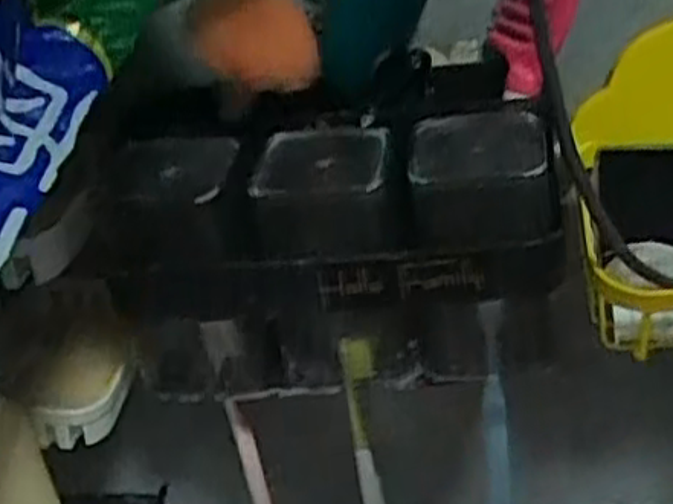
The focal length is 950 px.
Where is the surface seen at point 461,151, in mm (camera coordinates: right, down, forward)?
(57, -46, 435)

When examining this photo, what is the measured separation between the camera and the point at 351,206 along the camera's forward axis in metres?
0.418

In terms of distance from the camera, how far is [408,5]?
1.863 feet

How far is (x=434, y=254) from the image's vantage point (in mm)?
421

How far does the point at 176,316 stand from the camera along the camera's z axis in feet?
1.499

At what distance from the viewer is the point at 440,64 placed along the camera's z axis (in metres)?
0.533

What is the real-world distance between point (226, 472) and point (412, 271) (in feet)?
1.082

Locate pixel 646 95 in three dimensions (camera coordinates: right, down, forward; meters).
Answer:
(0.167, -0.084, 0.506)

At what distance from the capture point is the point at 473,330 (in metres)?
0.455

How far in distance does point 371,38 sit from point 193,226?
20.5cm

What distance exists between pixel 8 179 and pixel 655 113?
13.43 inches

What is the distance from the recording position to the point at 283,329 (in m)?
0.454

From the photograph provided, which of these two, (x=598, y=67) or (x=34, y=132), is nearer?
(x=34, y=132)

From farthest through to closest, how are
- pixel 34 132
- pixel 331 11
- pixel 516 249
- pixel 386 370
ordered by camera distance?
pixel 331 11 > pixel 386 370 > pixel 516 249 > pixel 34 132

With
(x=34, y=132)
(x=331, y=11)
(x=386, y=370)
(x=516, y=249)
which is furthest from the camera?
(x=331, y=11)

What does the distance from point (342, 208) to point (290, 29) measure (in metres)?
0.141

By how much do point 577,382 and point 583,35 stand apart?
0.247m

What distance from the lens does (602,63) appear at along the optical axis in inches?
19.93

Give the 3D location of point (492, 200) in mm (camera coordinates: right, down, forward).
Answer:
(69, -23, 418)

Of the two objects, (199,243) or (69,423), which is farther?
(69,423)

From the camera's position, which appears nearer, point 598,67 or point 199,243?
point 199,243

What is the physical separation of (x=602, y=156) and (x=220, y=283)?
0.210 meters

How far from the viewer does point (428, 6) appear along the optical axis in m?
0.511
